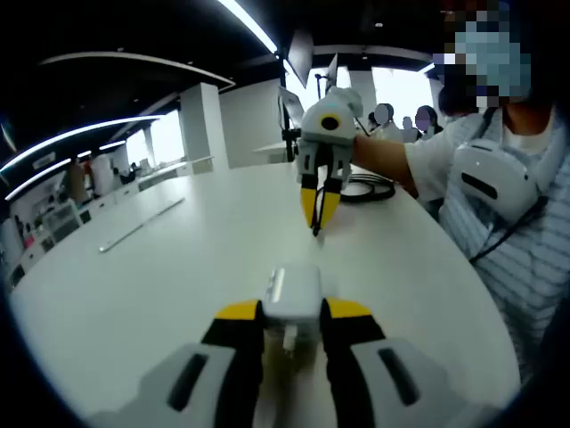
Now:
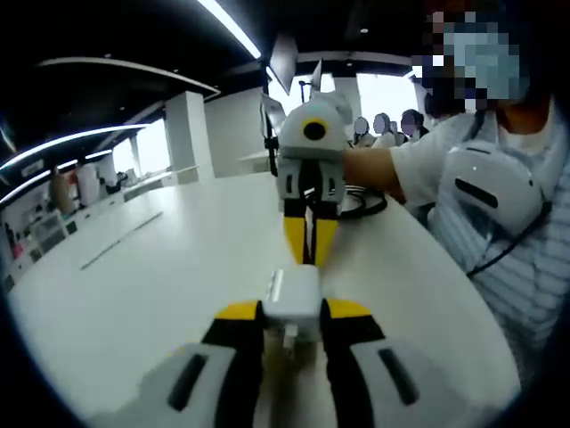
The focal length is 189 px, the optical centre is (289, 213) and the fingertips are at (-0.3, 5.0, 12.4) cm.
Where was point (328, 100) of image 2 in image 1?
[343, 96]
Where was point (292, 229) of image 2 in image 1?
[308, 203]
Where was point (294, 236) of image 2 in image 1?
[308, 211]
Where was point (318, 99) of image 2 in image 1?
[334, 95]
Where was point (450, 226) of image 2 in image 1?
[456, 216]
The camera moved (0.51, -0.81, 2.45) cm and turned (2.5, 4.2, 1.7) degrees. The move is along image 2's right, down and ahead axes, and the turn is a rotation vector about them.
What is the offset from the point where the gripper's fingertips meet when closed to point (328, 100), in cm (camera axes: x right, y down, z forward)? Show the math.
Same point in image 1: (343, 96)
Lens distortion: too large to triangulate
Depth by eye ≈ 18.4 cm
Right of the camera ≈ 4.5 cm
Down from the camera ≈ -12.9 cm
From the fingertips = (right, down, depth) − fingertips = (4.5, -12.9, 18.4) − (-0.3, 5.0, 12.4) = (4.8, -17.9, 6.0) cm
Between the fingers? no
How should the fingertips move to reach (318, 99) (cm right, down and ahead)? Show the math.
Same point in image 1: (334, 95)
Lens distortion: too large to triangulate
Depth by eye ≈ 18.5 cm
Right of the camera ≈ 3.3 cm
Down from the camera ≈ -13.0 cm
From the fingertips = (right, down, depth) − fingertips = (3.3, -13.0, 18.5) − (-0.3, 5.0, 12.4) = (3.6, -18.0, 6.1) cm
Between the fingers? no
